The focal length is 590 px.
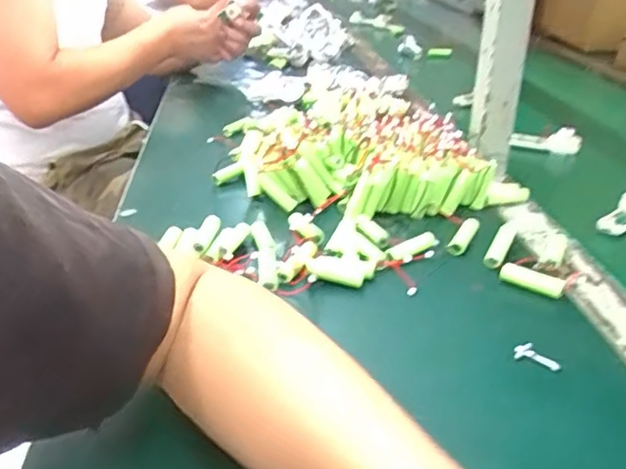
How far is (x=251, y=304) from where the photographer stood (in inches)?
13.20

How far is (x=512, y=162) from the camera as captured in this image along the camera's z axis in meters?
0.872

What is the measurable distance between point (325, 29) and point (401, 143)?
85.2 centimetres

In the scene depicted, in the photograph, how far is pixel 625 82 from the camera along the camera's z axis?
1202mm

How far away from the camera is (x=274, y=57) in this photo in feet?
4.121

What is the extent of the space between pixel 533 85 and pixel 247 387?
42.32 inches

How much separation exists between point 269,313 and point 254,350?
0.109ft

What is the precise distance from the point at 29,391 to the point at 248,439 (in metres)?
0.107

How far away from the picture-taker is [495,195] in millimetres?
643

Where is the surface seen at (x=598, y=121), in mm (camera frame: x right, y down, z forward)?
(538, -213, 1111)

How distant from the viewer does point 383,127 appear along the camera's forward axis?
0.692m

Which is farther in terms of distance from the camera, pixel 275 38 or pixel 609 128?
pixel 275 38

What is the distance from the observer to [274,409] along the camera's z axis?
285mm

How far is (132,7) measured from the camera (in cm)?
111.5

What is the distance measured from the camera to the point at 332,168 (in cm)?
64.3

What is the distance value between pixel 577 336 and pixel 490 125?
33.1cm

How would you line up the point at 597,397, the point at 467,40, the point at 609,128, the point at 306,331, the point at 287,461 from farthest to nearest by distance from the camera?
the point at 467,40, the point at 609,128, the point at 597,397, the point at 306,331, the point at 287,461

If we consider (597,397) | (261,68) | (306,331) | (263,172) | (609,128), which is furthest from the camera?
(261,68)

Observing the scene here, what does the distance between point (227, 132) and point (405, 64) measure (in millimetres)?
731

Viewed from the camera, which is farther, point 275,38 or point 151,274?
point 275,38

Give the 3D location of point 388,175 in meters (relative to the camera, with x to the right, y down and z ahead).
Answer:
(0.074, -0.058, 0.583)

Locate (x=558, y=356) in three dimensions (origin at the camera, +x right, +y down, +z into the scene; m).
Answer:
(0.172, 0.085, 0.413)
